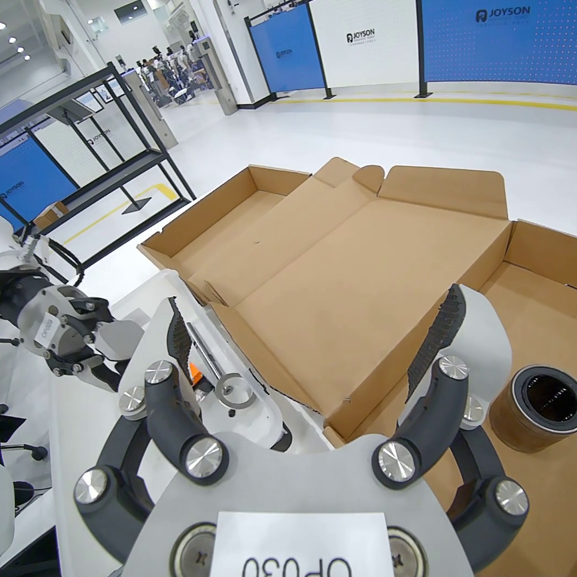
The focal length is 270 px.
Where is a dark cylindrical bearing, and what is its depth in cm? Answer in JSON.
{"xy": [543, 405], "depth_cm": 20.0}
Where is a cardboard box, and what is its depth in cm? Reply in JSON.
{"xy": [329, 287], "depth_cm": 33.3}
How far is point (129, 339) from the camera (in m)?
0.267
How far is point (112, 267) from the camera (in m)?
0.648
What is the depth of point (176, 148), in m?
3.975
